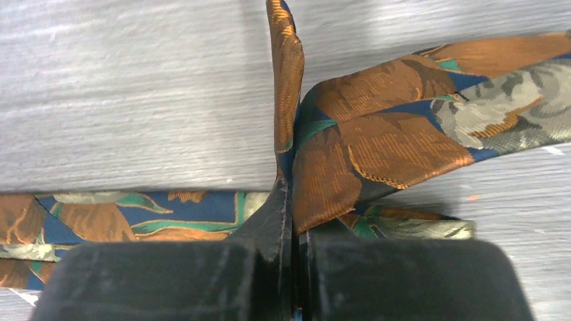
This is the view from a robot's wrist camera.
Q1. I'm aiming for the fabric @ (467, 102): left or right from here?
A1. right

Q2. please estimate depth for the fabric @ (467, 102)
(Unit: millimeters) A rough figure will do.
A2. 131 millimetres

